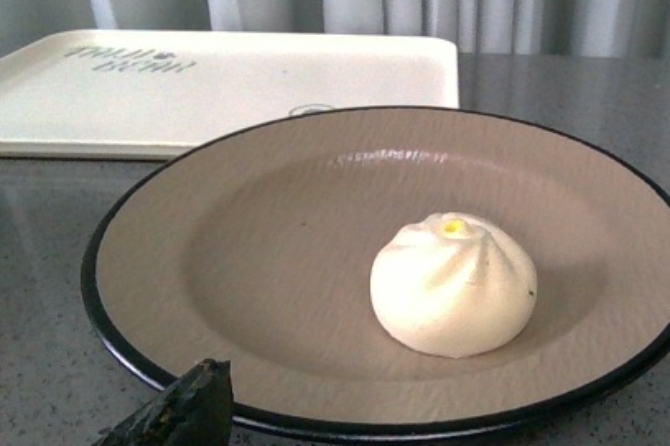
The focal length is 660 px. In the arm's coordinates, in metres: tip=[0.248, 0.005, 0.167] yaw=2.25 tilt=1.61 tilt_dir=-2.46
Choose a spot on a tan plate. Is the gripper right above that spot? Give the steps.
Tan plate: at (234, 242)
Where the gripper would land: below the picture
Error right in the picture ≈ -0.090 m
Error up in the picture ≈ 0.158 m
Picture right, in the arm's axes = (cos(yaw), sin(yaw)) = (cos(2.25), sin(2.25)) = (-0.628, 0.778)
Picture up, in the arm's axes = (-sin(yaw), cos(yaw)) = (-0.778, -0.628)
Move = error right × picture right + error up × picture up = -0.090 × (-0.628, 0.778) + 0.158 × (-0.778, -0.628) = (-0.066, -0.169) m
New position = tip + move = (0.248, 0.005) + (-0.066, -0.169) = (0.182, -0.164) m
Distance to move = √((-0.066)² + (-0.169)²) = 0.181 m
Lined up (within 0.02 m)? 0.181 ≥ 0.02, so no
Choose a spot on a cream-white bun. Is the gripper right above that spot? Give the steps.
Cream-white bun: at (455, 287)
Where the gripper would land: below the picture
Error right in the picture ≈ -0.001 m
Error up in the picture ≈ 0.096 m
Picture right, in the arm's axes = (cos(yaw), sin(yaw)) = (cos(2.25), sin(2.25)) = (-0.628, 0.778)
Picture up, in the arm's axes = (-sin(yaw), cos(yaw)) = (-0.778, -0.628)
Move = error right × picture right + error up × picture up = -0.001 × (-0.628, 0.778) + 0.096 × (-0.778, -0.628) = (-0.074, -0.061) m
New position = tip + move = (0.248, 0.005) + (-0.074, -0.061) = (0.174, -0.056) m
Distance to move = √((-0.074)² + (-0.061)²) = 0.096 m
Lined up (within 0.02 m)? 0.096 ≥ 0.02, so no
